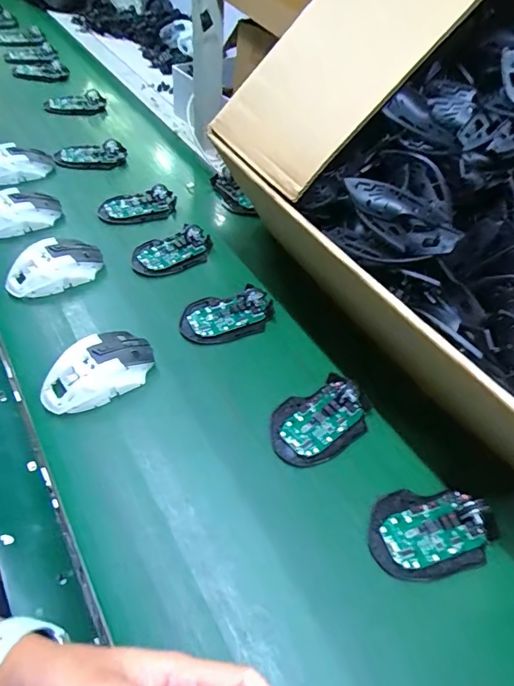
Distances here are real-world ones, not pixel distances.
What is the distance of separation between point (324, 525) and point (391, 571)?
0.064m

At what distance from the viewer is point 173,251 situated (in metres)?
0.607

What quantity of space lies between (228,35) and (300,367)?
1.777 ft

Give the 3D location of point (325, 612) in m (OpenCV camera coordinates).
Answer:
(0.056, 0.221, 0.364)

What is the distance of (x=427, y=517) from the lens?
39.6 cm

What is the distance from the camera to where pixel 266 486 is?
41.2 cm

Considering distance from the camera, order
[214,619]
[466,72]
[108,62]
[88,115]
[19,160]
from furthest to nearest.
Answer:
1. [108,62]
2. [88,115]
3. [19,160]
4. [466,72]
5. [214,619]

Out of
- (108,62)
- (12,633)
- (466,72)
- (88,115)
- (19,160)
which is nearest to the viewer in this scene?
(12,633)

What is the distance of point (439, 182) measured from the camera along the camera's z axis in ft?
1.396

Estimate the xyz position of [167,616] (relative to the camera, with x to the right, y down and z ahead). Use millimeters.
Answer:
(-68, 207, 336)

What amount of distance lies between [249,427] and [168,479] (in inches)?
3.60

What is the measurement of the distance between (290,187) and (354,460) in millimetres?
278

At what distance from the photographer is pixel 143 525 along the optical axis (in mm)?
373

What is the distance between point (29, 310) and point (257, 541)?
37.6 cm

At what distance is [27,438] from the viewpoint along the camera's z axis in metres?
0.421

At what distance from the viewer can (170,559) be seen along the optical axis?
1.181ft

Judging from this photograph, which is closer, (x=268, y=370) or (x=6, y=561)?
(x=6, y=561)

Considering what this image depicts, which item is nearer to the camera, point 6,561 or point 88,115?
point 6,561

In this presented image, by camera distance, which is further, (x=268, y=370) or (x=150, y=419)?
(x=268, y=370)

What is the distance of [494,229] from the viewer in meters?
0.400

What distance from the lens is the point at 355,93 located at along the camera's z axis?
0.618 m

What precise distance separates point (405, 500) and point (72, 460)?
1.015 ft

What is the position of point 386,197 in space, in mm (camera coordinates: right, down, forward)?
(124, -139, 424)
